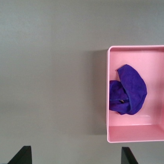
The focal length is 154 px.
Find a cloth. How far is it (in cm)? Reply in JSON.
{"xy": [129, 91], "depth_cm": 52.6}
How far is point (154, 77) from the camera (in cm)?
56.8
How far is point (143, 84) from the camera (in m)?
0.541
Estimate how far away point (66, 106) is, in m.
0.595
